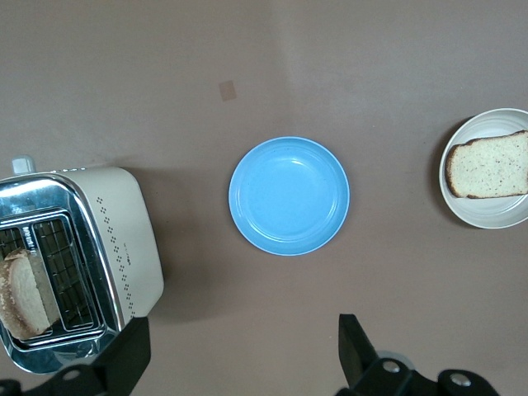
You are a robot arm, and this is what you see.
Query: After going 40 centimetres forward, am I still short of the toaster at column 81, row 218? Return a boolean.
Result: False
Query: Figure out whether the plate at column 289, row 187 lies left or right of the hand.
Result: Right for the plate at column 289, row 187.
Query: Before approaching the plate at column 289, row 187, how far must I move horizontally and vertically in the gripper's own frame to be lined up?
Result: To line the gripper up with the plate at column 289, row 187 in its own frame, it should move 0.048 metres to the right and 0.052 metres up.
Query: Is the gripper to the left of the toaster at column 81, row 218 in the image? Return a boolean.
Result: False
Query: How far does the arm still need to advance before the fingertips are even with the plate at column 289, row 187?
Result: 0.383 metres.
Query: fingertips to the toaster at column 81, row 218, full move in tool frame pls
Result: Move 0.206 metres to the left, 0.025 metres up and 0.207 metres forward.
